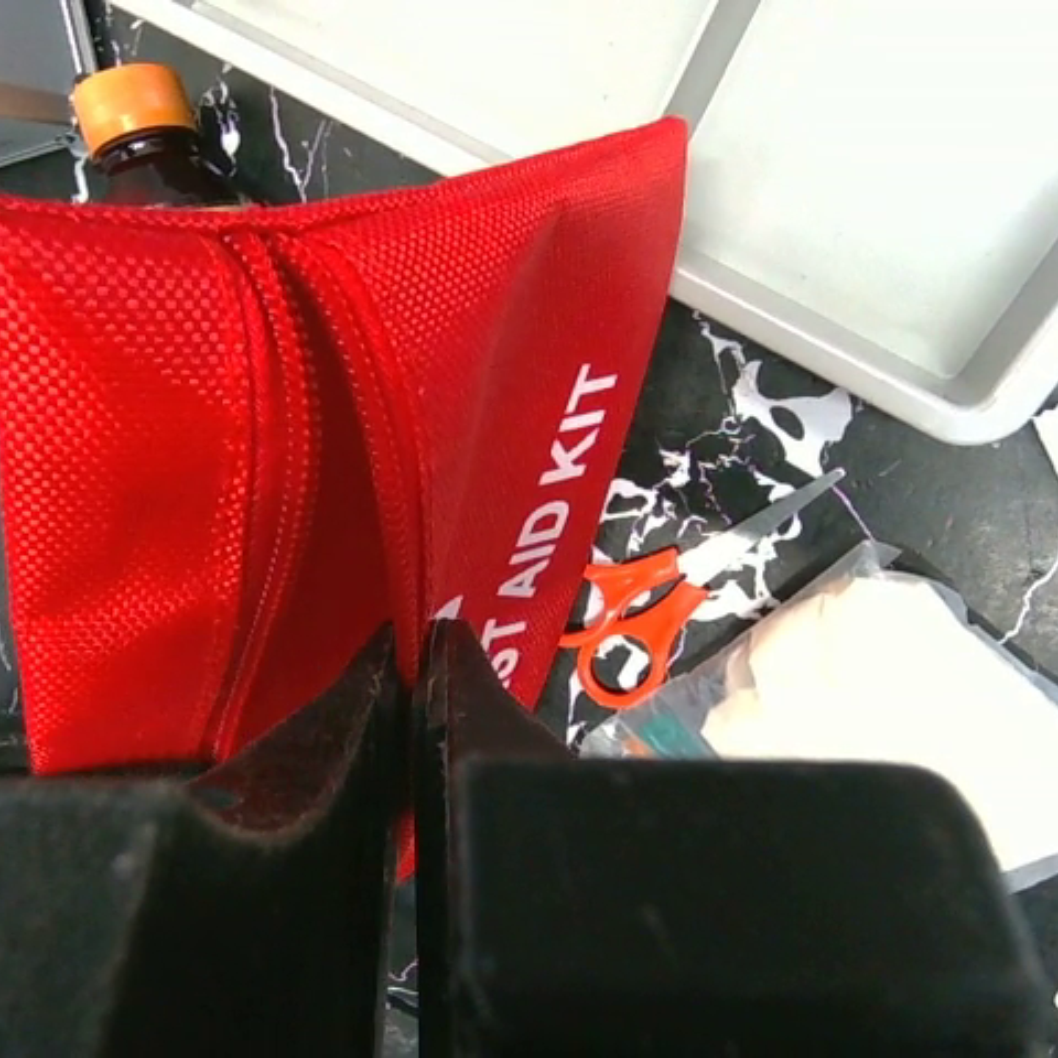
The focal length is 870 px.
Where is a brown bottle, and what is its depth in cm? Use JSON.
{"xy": [133, 109], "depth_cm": 21.5}
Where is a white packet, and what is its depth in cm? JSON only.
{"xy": [871, 666], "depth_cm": 20.2}
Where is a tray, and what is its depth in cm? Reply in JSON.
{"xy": [931, 177], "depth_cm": 17.9}
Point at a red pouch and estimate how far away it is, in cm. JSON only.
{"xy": [298, 428], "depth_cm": 10.1}
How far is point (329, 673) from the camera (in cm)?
13.1
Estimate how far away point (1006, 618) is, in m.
0.200
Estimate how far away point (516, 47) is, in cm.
20.2
